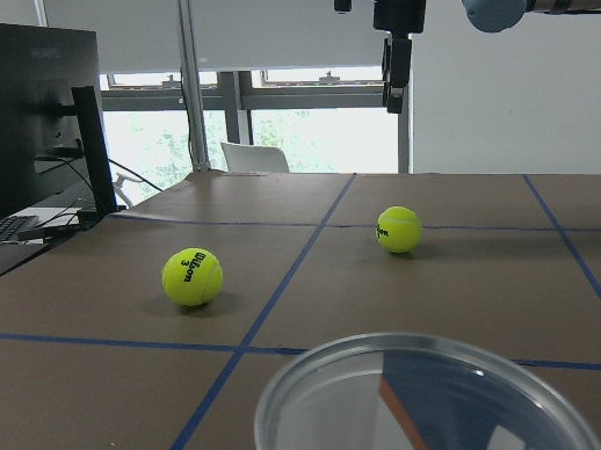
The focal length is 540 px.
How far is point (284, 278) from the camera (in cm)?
71.7
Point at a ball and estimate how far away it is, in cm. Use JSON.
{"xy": [192, 273], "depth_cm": 62.0}
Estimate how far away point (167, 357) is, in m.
0.540
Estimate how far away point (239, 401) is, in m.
0.471
